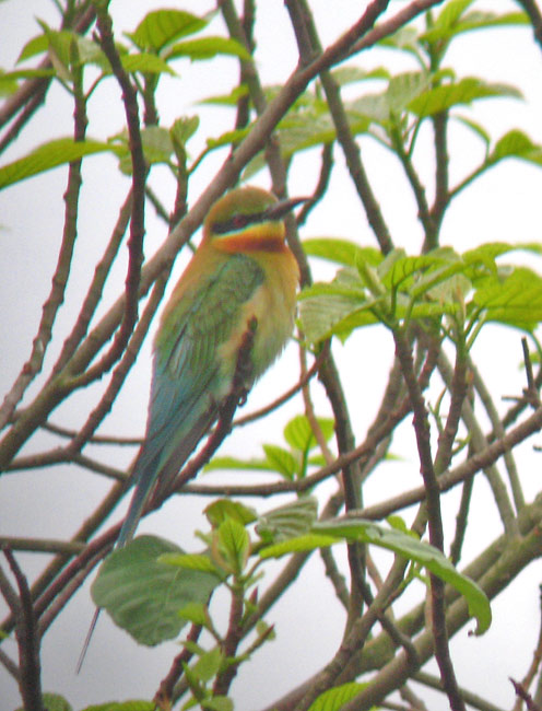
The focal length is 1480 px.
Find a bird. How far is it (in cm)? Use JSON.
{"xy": [215, 334], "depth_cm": 68.0}
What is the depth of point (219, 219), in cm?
71.2
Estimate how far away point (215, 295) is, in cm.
68.5
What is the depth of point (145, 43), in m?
0.54
